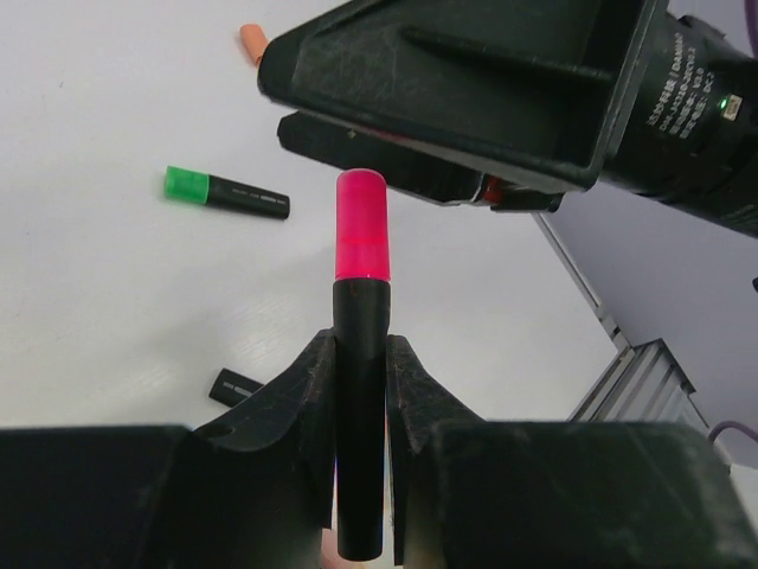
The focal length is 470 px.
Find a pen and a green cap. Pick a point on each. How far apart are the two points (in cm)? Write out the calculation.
Pen: pixel (360, 403), depth ≈ 12.5 cm
Green cap: pixel (186, 185), depth ≈ 37.2 cm
Gap in the image plane ≈ 19.1 cm
Depth gap = 37.2 − 12.5 = 24.7 cm
Straight-line distance = √(gap in the image plane² + depth gap²) = √(19.1² + 24.7²) = 31.2 cm
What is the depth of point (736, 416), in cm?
63.8
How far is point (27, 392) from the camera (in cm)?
28.4
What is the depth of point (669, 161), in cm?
15.9
